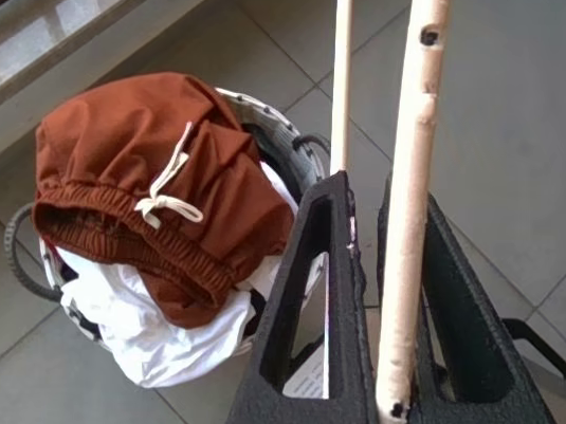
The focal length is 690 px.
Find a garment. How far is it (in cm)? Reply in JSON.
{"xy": [160, 202], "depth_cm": 76.5}
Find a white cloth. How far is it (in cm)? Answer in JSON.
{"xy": [164, 355], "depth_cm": 83.5}
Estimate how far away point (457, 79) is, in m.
1.391
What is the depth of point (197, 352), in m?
0.842
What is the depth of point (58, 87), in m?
1.147
